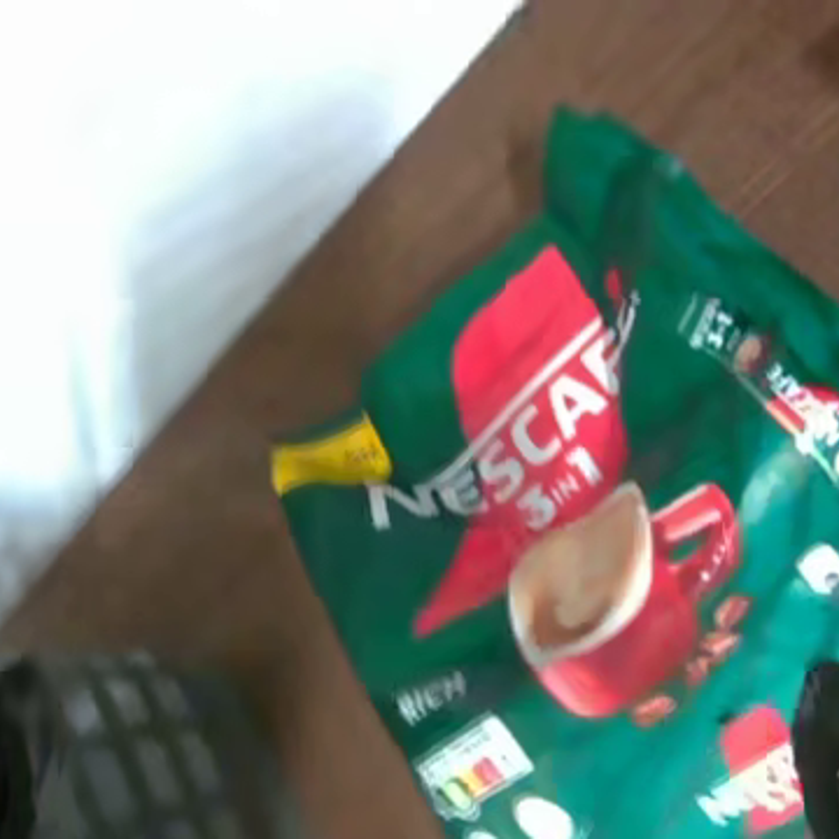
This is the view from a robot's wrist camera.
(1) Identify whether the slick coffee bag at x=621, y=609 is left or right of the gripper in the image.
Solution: Right, judging by the image.
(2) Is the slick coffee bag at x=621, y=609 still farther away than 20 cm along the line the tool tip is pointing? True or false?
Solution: false
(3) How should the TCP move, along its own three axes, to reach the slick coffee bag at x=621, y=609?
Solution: Go 5.0 cm to the right, 5.4 cm down and 8.4 cm forward.
